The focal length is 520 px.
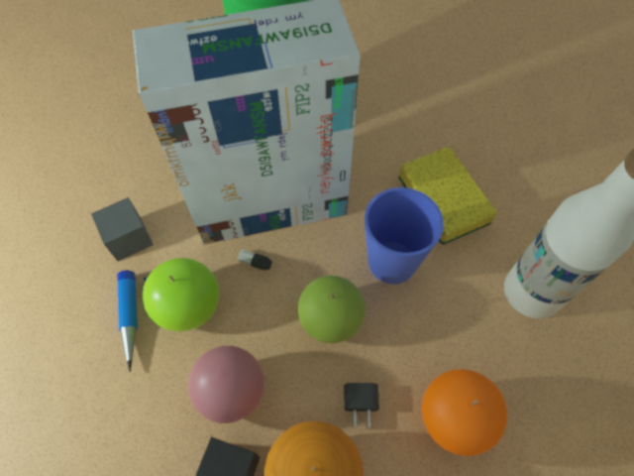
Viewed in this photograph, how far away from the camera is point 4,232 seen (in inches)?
22.75

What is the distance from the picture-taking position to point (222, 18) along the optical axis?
40.0cm

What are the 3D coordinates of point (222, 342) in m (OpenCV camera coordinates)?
(-0.093, 0.103, 0.517)

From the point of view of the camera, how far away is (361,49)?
0.708 meters

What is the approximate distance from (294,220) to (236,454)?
0.799 ft

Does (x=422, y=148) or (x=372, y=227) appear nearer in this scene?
(x=372, y=227)

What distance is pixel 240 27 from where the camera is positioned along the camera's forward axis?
39.6 centimetres

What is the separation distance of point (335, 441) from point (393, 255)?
164 mm

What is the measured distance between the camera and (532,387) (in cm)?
49.4

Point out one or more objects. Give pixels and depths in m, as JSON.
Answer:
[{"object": "plug", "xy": [255, 260], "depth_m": 0.546}, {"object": "ball", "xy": [226, 384], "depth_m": 0.433}, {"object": "marker", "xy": [127, 311], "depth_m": 0.514}, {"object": "block", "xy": [122, 229], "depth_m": 0.531}]

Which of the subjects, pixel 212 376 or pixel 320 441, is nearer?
pixel 320 441

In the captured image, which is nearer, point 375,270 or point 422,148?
point 375,270

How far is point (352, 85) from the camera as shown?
0.408 m

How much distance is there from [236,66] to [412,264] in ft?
0.776

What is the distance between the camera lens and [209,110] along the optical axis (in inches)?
15.58

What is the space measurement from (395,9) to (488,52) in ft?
0.482

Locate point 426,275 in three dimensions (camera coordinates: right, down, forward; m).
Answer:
(0.115, 0.039, 0.549)

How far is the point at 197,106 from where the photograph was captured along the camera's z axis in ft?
1.278
